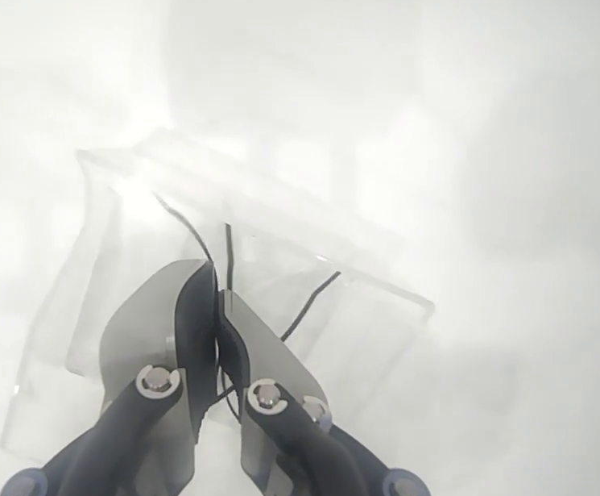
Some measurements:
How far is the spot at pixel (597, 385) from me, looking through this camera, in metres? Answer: It's 0.175 metres away.
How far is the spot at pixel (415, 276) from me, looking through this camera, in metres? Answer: It's 0.149 metres away.
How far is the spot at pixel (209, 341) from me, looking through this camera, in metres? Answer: It's 0.106 metres away.
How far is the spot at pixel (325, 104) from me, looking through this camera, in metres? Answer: It's 0.129 metres away.
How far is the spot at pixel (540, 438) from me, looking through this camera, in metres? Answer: It's 0.179 metres away.
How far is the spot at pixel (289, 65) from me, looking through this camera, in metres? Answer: It's 0.124 metres away.
